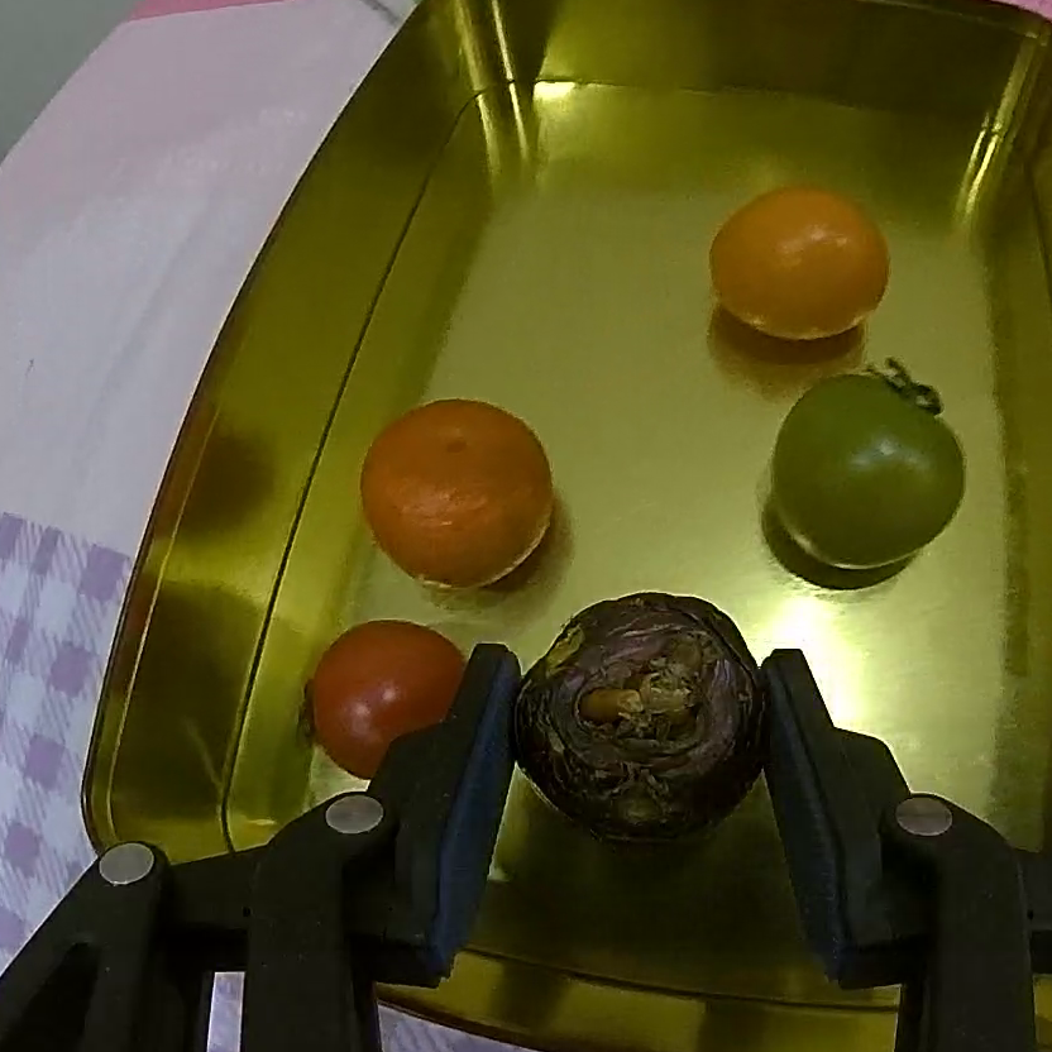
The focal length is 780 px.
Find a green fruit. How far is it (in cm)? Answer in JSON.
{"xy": [866, 459], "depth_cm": 13.3}
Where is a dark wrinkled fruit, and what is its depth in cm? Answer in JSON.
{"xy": [641, 716], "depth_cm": 10.3}
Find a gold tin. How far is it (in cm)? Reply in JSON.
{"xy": [501, 225], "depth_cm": 20.0}
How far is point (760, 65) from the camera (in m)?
0.21
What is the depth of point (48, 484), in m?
0.18
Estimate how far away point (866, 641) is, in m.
0.15
